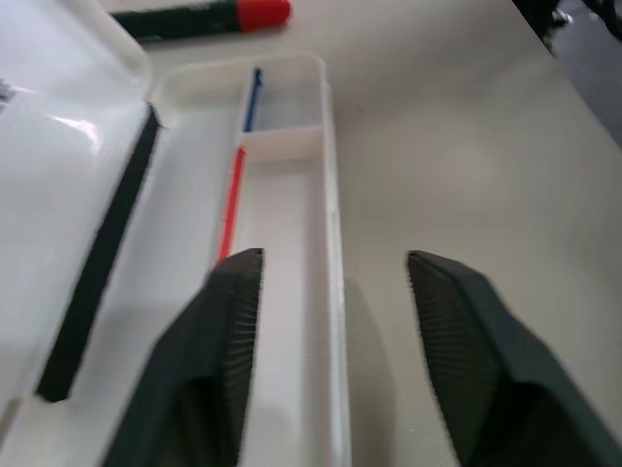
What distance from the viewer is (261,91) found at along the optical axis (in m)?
0.20

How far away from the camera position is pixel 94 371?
0.13 metres

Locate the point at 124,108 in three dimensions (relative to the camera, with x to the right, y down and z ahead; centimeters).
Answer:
(-9.0, -6.1, 18.5)

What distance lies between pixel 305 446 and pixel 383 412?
23mm

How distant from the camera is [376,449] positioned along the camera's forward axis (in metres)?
0.10

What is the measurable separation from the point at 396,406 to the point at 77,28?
0.665 ft

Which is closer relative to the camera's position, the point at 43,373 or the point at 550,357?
the point at 550,357

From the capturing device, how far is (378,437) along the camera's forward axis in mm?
103

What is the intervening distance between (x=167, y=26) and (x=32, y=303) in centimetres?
20.0

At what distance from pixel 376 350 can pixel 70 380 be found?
10.0 centimetres

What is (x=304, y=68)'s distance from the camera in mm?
198

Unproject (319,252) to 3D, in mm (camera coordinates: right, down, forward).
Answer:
(3, 7, 142)

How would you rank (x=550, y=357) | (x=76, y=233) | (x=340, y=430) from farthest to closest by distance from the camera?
(x=76, y=233)
(x=340, y=430)
(x=550, y=357)

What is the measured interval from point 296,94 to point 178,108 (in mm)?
65

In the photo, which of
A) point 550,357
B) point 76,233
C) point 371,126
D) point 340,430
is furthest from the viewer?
point 371,126

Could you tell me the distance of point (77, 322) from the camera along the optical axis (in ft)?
0.43

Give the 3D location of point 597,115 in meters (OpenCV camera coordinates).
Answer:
(0.134, -0.056, 0.176)

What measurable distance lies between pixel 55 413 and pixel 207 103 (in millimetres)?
155

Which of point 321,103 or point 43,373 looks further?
point 321,103

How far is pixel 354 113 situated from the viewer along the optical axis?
0.19m

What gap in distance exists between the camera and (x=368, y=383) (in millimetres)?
111

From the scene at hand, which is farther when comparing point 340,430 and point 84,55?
point 84,55

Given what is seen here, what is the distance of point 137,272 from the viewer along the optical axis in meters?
0.15
